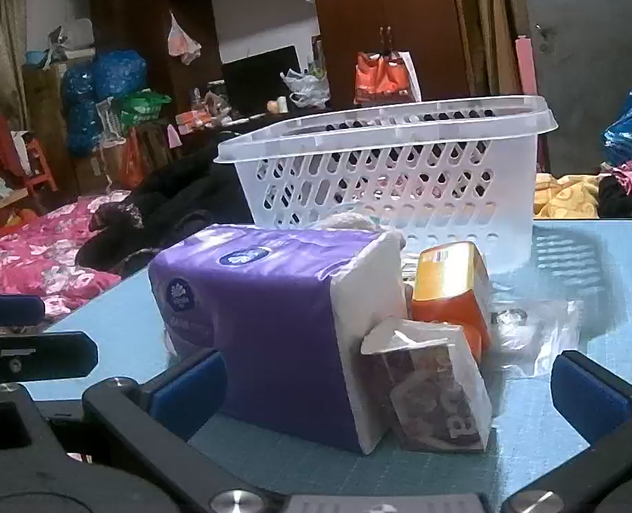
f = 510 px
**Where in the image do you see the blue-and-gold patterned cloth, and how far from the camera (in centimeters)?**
Not in this picture.

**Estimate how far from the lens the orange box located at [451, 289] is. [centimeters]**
About 26.9 centimeters.

